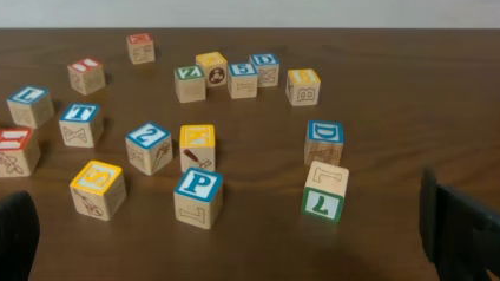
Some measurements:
The approach depth from the fingertips to the patterned cube @ (147, 141) is about 21.1 cm.
The distance separating the yellow-faced cube @ (302, 87) from the fingertips is 34.5 cm.
In this image, the patterned cube @ (147, 141) sits on the gripper's left.
